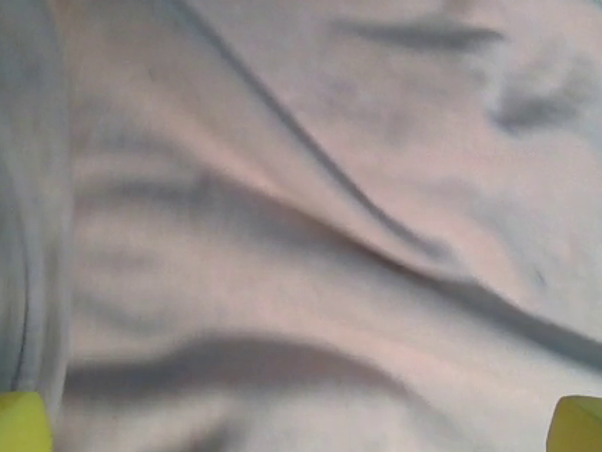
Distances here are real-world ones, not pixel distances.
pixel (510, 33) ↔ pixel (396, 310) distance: 117 mm
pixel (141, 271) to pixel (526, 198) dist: 167 mm
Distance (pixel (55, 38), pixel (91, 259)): 51 mm
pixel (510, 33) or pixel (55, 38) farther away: Pixel (510, 33)
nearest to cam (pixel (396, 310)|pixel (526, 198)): Pixel (396, 310)
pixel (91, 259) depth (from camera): 132 mm
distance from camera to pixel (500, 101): 219 mm
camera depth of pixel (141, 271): 140 mm
